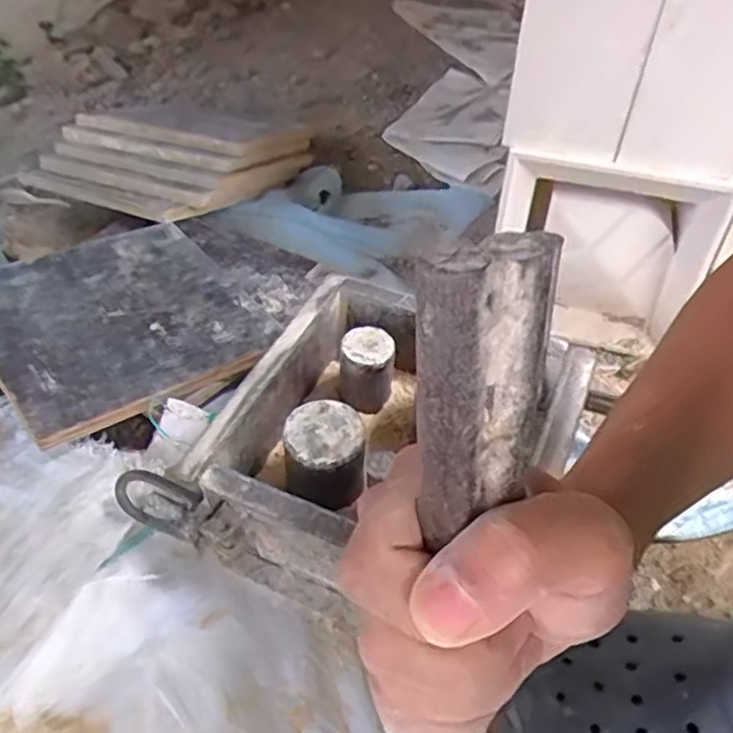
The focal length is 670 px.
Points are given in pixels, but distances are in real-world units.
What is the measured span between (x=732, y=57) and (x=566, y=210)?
0.572 ft

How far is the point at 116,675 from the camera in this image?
0.466 m

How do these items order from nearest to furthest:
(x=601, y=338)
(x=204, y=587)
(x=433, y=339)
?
(x=433, y=339)
(x=204, y=587)
(x=601, y=338)

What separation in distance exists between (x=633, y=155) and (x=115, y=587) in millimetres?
555

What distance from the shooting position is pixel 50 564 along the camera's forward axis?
49.0 centimetres

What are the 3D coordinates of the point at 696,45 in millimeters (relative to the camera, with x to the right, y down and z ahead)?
(257, -251, 519)

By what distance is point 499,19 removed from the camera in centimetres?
171.1

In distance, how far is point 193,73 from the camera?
133.4 cm

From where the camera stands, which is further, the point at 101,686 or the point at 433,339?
the point at 101,686

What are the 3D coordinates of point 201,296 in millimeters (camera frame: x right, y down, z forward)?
(-167, -70, 674)

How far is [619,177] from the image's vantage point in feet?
1.985

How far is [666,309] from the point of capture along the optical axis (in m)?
0.679

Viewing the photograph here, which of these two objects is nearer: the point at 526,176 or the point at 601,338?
the point at 526,176

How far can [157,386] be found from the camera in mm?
577

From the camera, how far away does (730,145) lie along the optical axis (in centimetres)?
55.4

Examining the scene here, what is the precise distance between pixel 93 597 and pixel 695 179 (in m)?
0.595

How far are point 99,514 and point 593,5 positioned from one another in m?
0.553

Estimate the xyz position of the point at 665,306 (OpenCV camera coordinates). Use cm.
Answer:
(30.4, -6.1, 67.8)

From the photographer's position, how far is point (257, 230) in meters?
0.824

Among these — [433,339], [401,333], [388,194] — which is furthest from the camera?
[388,194]

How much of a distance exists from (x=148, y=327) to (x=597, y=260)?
0.442 metres

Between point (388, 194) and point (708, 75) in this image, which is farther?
point (388, 194)

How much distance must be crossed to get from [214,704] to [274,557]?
0.105 metres
